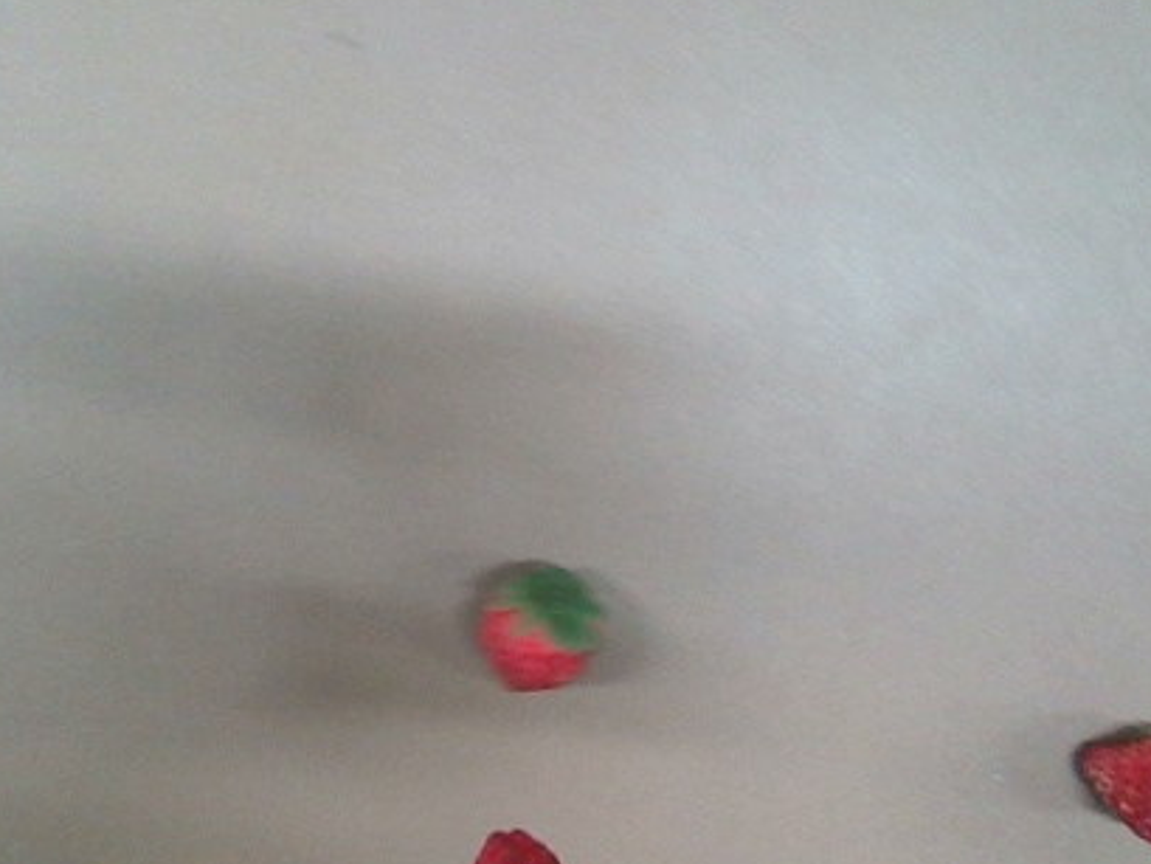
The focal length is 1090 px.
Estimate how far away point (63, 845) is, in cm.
32.4
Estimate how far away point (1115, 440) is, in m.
0.284
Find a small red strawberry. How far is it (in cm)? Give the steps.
Position in the image: (538, 617)
Edges: (487, 658), (596, 598)
Size in the image = sqrt((596 - 487)^2 + (658 - 598)^2) = 124 px
True size ≈ 3.3 cm
Depth = focal length * true size / size in the image = 1090 * 3.3 / 124 = 29.0 cm
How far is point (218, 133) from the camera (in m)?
0.272
